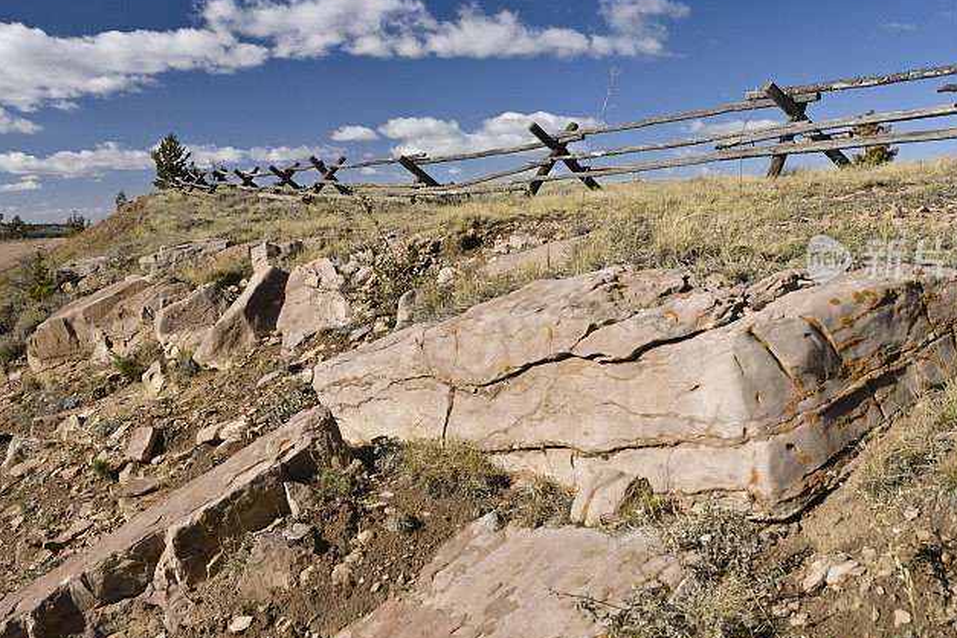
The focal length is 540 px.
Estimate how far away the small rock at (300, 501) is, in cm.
430.9
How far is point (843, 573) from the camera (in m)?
2.479
